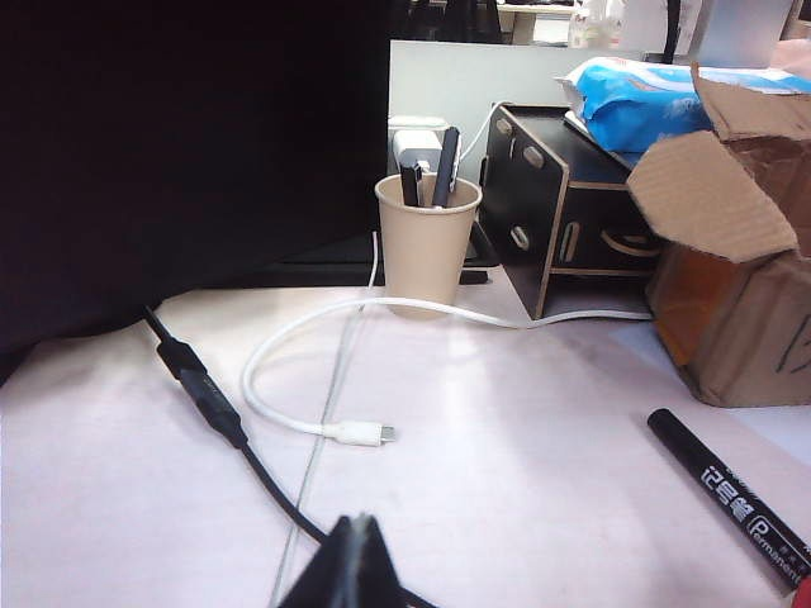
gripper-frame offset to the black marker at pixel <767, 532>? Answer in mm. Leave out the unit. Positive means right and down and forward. (170, 141, 118)
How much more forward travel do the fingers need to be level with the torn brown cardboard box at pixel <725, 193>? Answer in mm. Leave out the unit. 226
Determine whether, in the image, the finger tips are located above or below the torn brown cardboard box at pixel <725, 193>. below
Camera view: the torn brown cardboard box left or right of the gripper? right
